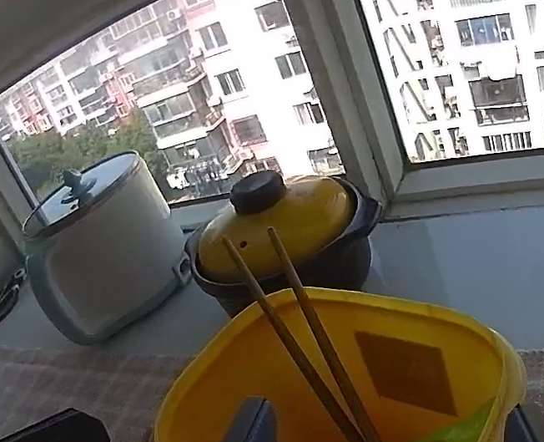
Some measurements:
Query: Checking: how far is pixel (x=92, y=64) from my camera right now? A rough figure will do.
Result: 67 centimeters
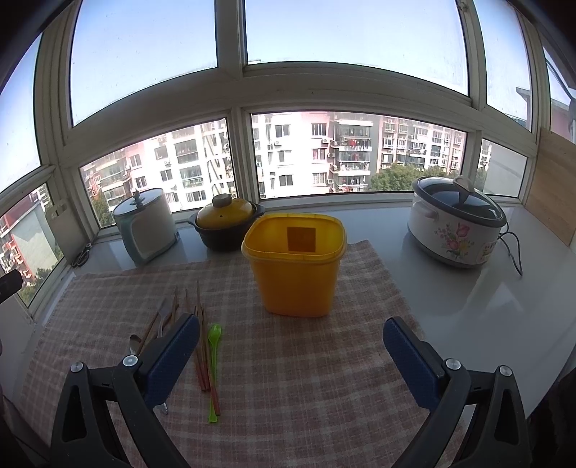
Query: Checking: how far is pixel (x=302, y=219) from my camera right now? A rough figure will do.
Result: 37 centimeters
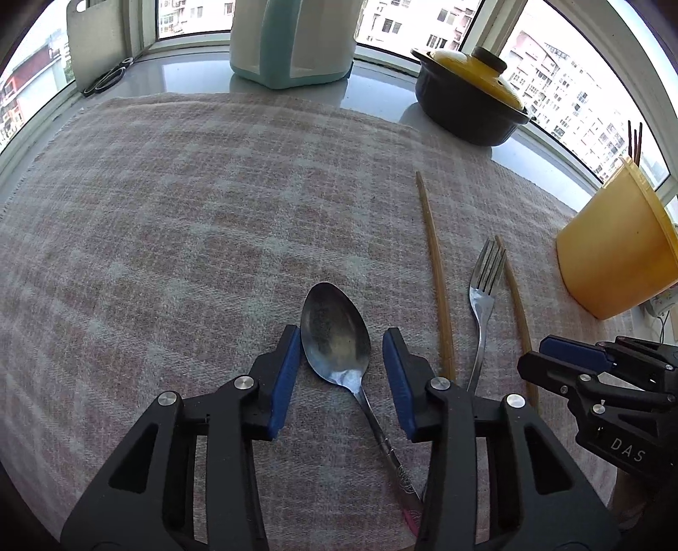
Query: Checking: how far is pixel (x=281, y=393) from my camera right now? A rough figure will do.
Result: 8 centimeters
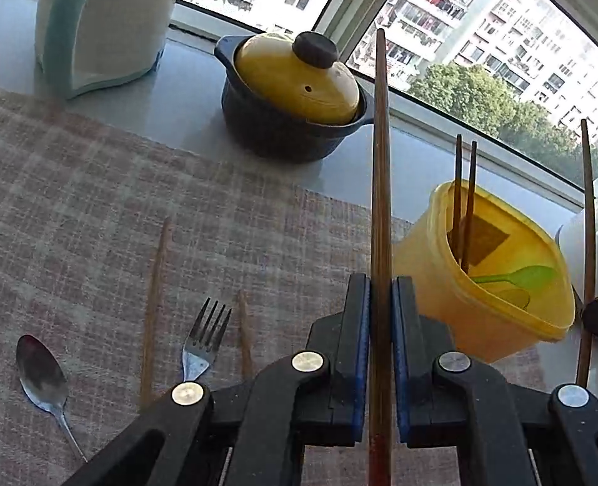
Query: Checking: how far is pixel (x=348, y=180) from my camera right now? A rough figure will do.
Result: 45 centimeters
